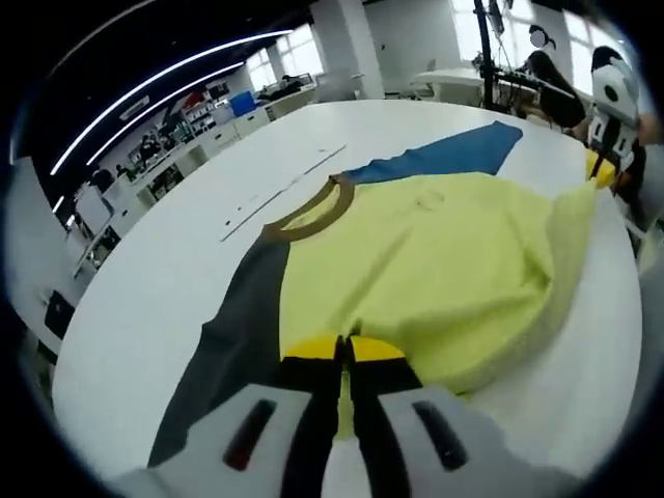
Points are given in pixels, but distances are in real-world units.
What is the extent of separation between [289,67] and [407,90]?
119.59 inches

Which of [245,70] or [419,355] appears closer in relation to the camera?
[419,355]

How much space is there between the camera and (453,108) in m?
0.495

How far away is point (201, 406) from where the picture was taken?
12.3 centimetres

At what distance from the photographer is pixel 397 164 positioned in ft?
1.005

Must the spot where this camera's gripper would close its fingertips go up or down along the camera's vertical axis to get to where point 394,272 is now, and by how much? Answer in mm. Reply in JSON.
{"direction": "up", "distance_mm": 25}

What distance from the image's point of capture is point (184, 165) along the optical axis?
3408 millimetres

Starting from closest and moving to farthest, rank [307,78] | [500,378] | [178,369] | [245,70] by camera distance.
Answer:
[500,378]
[178,369]
[307,78]
[245,70]

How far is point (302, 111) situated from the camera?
840mm

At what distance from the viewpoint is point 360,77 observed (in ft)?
9.402

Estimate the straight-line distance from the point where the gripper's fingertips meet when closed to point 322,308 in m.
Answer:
0.049

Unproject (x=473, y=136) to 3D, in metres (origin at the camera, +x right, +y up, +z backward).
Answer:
(0.263, 0.212, -0.339)

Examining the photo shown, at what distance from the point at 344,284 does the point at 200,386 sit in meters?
0.171

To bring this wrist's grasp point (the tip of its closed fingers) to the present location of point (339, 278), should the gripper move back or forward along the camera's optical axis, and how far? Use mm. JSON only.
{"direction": "forward", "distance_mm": 64}

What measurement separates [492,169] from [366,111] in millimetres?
471

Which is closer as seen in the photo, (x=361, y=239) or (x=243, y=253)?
(x=361, y=239)

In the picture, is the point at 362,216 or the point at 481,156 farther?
the point at 481,156

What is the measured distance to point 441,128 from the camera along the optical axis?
39.3 centimetres

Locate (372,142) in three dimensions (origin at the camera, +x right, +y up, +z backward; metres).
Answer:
(0.061, 0.195, -0.392)

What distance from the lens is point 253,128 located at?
1929 millimetres

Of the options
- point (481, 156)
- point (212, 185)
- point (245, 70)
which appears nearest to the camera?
point (481, 156)

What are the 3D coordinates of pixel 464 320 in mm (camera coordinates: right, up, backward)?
(75, -47, -113)

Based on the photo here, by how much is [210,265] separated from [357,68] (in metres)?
4.218

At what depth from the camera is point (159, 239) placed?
0.369 meters

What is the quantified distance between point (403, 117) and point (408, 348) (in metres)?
0.540

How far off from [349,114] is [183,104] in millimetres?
6468

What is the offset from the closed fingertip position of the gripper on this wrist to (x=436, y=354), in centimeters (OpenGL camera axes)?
(5.9, -1.5, 1.6)
